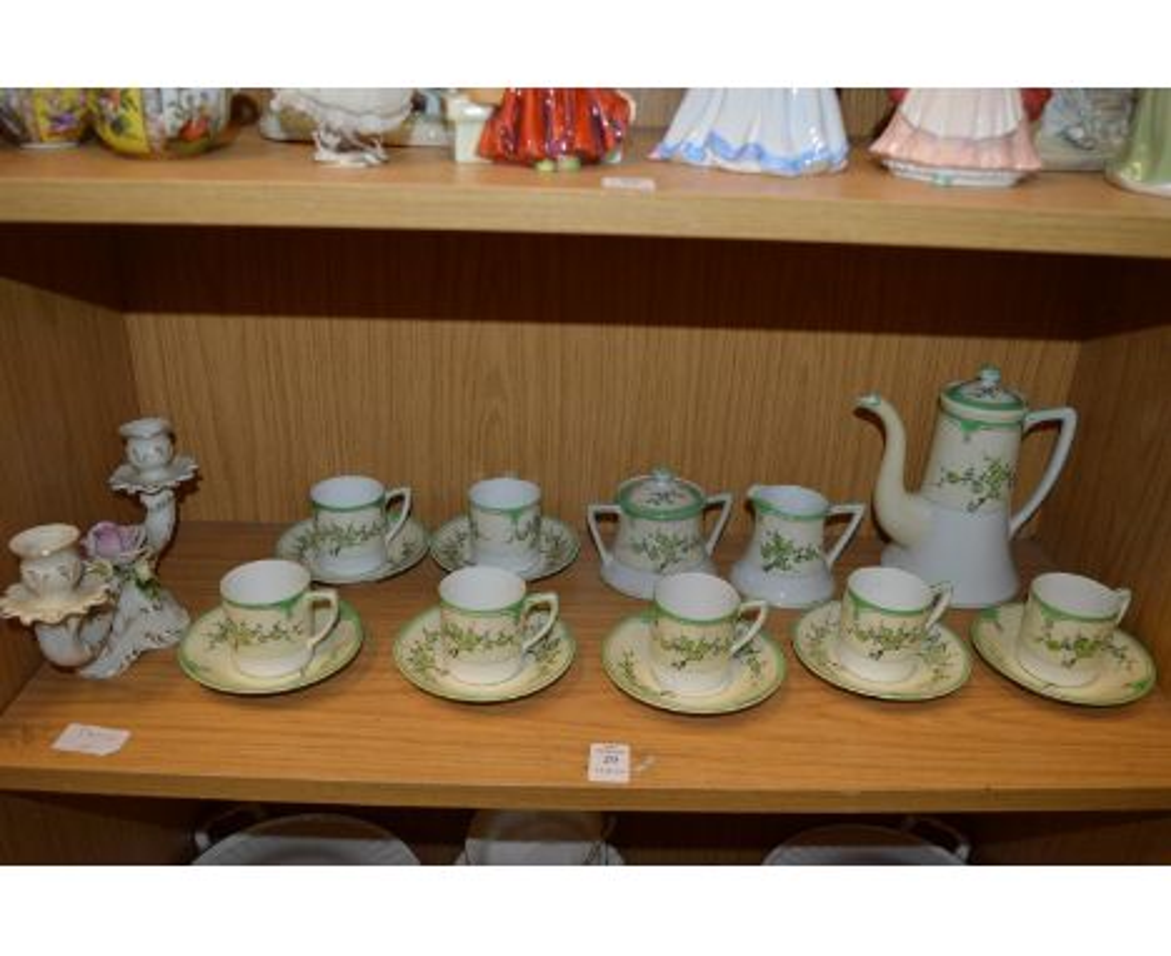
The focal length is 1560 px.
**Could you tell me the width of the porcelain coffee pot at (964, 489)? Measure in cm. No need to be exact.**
16 cm

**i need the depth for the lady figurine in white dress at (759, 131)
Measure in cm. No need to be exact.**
93 cm

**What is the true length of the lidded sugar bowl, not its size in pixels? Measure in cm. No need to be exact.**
11 cm

